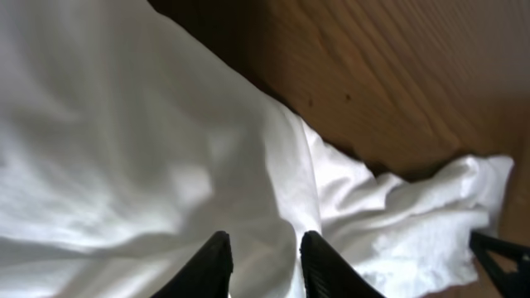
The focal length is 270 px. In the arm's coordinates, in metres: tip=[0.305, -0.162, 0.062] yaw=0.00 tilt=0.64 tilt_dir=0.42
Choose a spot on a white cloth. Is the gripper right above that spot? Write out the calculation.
White cloth: pixel (157, 156)
Going straight down, the gripper lands at: (198, 190)
Offset right in the picture ~ -0.019 m
Offset up in the picture ~ 0.020 m
Picture right, in the arm's axes = (cos(yaw), sin(yaw)) = (cos(0.00), sin(0.00)) = (1.000, 0.000)
Picture up, in the arm's axes = (-sin(yaw), cos(yaw)) = (0.000, 1.000)
Move = offset right * picture right + offset up * picture up = -0.019 * (1.000, 0.000) + 0.020 * (0.000, 1.000) = (-0.019, 0.020) m
Target = tip + move = (0.305, -0.162) + (-0.019, 0.020) = (0.286, -0.142) m
Length of the move = sqrt((-0.019)**2 + 0.020**2) = 0.028 m
Lined up (within 0.02 m)? 0.028 >= 0.02, so no
